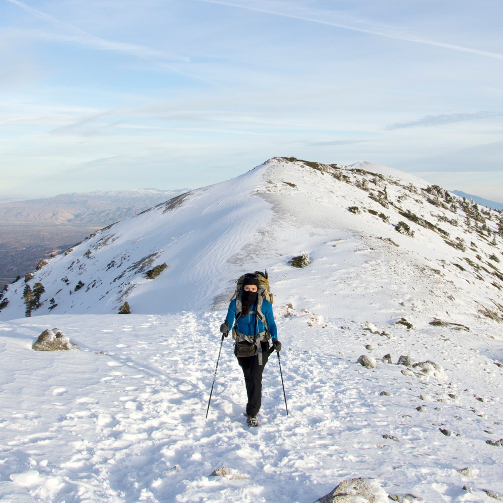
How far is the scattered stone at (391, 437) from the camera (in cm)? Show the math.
Opposite edges: (382, 435), (399, 439)
Real size: about 30.0 cm
Size in pixels = sqrt((399 - 382)^2 + (439 - 435)^2) = 17 px
Focal length: about 360 px
Depth = focal length * real size / size in pixels = 360 * 30.0 / 17 = 635.3 cm
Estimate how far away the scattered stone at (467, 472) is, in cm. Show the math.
Opposite edges: (458, 470), (477, 475)
Real size: about 28.6 cm
Size in pixels = sqrt((477 - 458)^2 + (475 - 470)^2) = 20 px
Depth = focal length * real size / size in pixels = 360 * 28.6 / 20 = 514.8 cm
